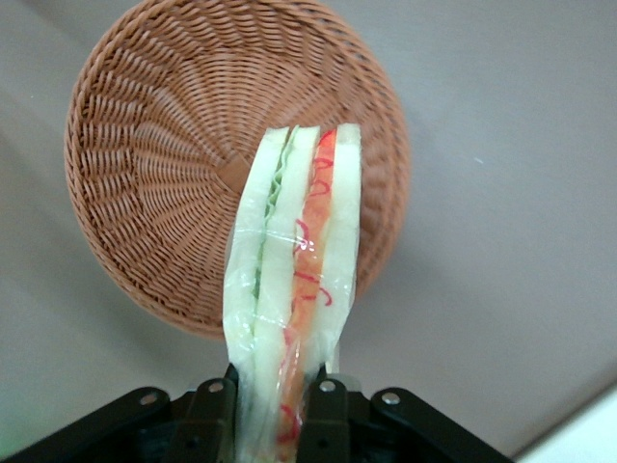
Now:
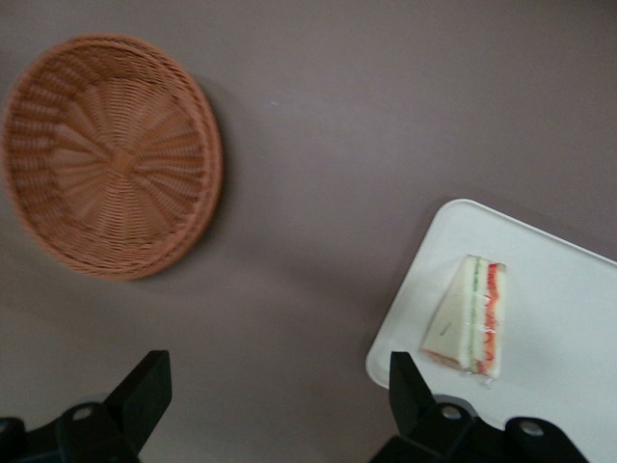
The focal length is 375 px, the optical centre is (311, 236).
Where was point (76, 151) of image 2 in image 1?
[174, 135]
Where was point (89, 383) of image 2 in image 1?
hidden
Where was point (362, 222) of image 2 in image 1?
[530, 351]
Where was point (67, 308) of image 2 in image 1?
[105, 321]
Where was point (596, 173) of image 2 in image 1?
out of view
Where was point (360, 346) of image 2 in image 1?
out of view
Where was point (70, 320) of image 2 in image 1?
[105, 336]
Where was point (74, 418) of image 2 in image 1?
on the gripper
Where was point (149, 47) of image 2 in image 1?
[351, 36]
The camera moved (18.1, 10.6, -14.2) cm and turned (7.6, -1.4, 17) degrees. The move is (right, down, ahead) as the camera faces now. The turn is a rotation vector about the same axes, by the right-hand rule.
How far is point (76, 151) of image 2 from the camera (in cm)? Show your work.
Match in image 1: (174, 135)
Lens distortion: small
Corrected for the turn = (174, 135) rotated by (-7.6, 1.4, -17) degrees = (171, 228)
Shift in x = 171 - 76 = 95 px
Pixels from centre = 171 - 311 = -140 px
Depth = (focal length * move right - pixels from centre * move ahead) / shift = (375 * 18.1 - (-140) * (-14.2)) / 95 = (6787.5 - 1988) / 95 = 4799.5 / 95 = 50.5 cm
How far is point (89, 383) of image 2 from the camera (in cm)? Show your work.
Match in image 1: hidden, so can't triangulate
Estimated depth ≈ 55.6 cm
